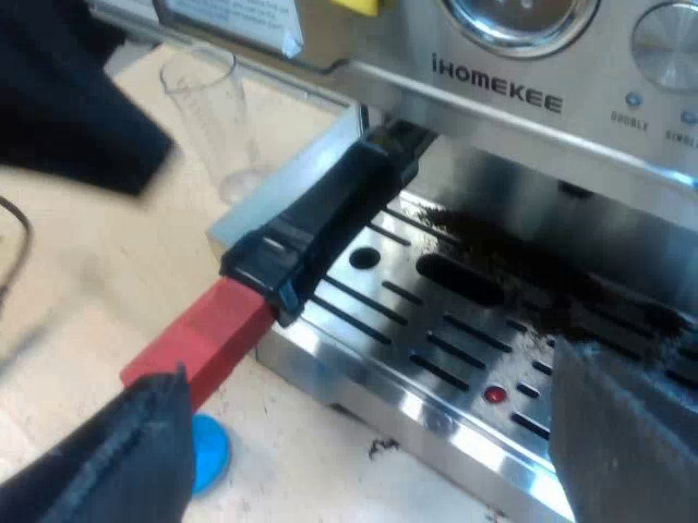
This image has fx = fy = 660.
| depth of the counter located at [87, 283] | 49cm. |
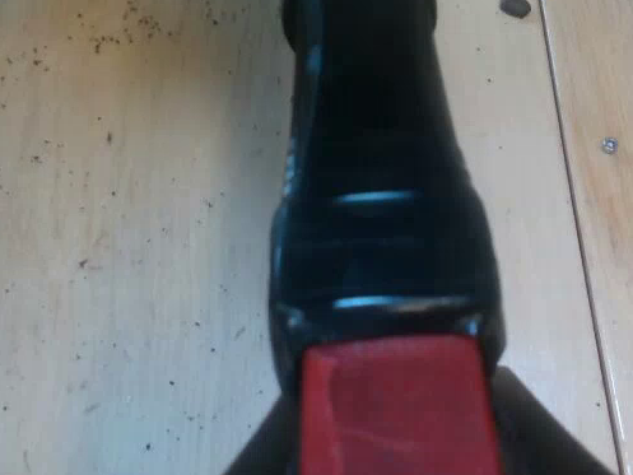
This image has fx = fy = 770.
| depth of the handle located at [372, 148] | 11cm. |
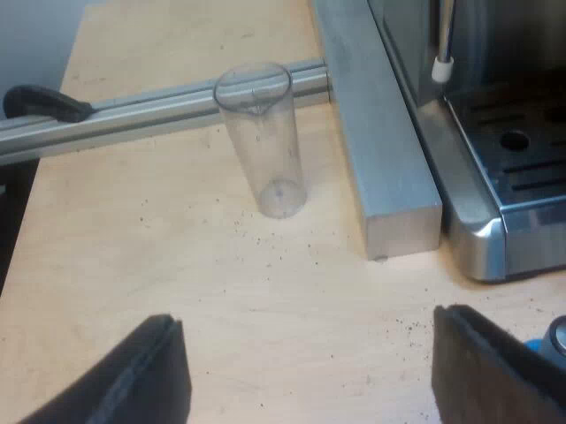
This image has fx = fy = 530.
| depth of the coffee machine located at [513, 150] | 37cm. |
